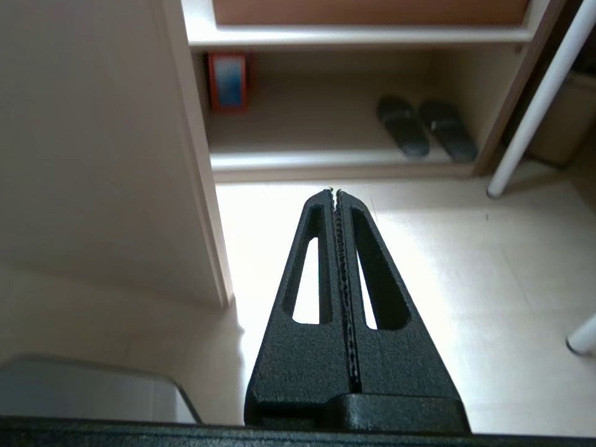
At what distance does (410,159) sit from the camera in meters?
1.165

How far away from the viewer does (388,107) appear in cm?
127.0

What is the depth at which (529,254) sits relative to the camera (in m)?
1.030

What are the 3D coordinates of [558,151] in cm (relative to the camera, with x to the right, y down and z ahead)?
(79.0, -21.9, 121.5)

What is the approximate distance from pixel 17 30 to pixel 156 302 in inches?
23.93

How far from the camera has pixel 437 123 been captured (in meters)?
1.219

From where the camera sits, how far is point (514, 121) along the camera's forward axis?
3.807ft

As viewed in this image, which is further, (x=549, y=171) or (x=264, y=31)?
(x=549, y=171)

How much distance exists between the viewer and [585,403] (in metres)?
0.802

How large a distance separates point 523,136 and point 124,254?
99.6 cm

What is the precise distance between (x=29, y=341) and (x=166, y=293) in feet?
0.991

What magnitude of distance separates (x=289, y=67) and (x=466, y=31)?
64.5 centimetres

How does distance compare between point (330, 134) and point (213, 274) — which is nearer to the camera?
point (213, 274)

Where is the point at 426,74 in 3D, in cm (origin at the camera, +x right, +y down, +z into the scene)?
(44.7, -51.7, 139.2)

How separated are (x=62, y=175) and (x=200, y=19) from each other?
1.551 feet

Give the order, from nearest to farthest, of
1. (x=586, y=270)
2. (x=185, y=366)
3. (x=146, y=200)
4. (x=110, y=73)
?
1. (x=110, y=73)
2. (x=146, y=200)
3. (x=185, y=366)
4. (x=586, y=270)

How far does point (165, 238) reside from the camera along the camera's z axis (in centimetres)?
78.2

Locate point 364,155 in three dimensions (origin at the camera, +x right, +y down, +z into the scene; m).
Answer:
(0.193, -0.197, 1.173)

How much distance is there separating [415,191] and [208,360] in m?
0.723

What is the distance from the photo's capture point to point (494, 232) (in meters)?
1.072

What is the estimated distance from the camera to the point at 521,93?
1.102 meters

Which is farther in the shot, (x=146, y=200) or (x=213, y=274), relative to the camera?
(x=213, y=274)

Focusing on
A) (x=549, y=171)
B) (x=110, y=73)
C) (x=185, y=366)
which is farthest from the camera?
(x=549, y=171)
